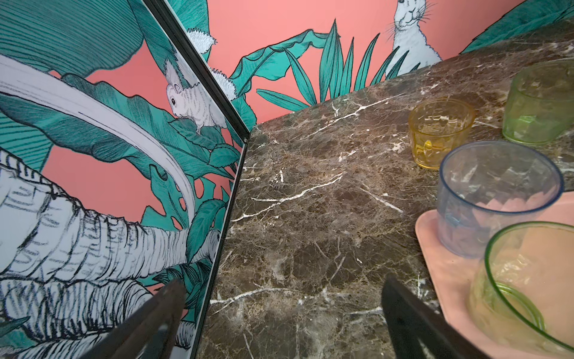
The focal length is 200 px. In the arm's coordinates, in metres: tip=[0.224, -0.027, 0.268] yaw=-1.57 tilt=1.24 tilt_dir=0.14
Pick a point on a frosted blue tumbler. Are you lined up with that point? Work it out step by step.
Frosted blue tumbler: at (501, 182)
Spot straight below the gripper: (353, 344)
Error right in the picture ≈ 0.203 m
Error up in the picture ≈ 0.116 m
Picture right, in the arm's axes = (cos(yaw), sin(yaw)) = (cos(-1.57), sin(-1.57)) = (0.001, -1.000)
Picture up, in the arm's axes = (-sin(yaw), cos(yaw)) = (1.000, 0.001)
Move = error right × picture right + error up × picture up = 0.203 × (0.001, -1.000) + 0.116 × (1.000, 0.001) = (0.116, -0.203) m
New position = tip + move = (0.224, -0.027) + (0.116, -0.203) = (0.340, -0.230) m
Distance to move = √(0.116² + (-0.203)²) = 0.234 m
Lined up (within 0.02 m)? 0.234 ≥ 0.02, so no
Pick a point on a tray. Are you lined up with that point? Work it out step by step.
Tray: at (451, 269)
Spot straight below the gripper: (353, 344)
Error right in the picture ≈ 0.148 m
Error up in the picture ≈ 0.068 m
Picture right, in the arm's axes = (cos(yaw), sin(yaw)) = (cos(-1.57), sin(-1.57)) = (0.001, -1.000)
Picture up, in the arm's axes = (-sin(yaw), cos(yaw)) = (1.000, 0.001)
Move = error right × picture right + error up × picture up = 0.148 × (0.001, -1.000) + 0.068 × (1.000, 0.001) = (0.068, -0.148) m
New position = tip + move = (0.224, -0.027) + (0.068, -0.148) = (0.292, -0.175) m
Distance to move = √(0.068² + (-0.148)²) = 0.163 m
Lined up (within 0.02 m)? 0.163 ≥ 0.02, so no
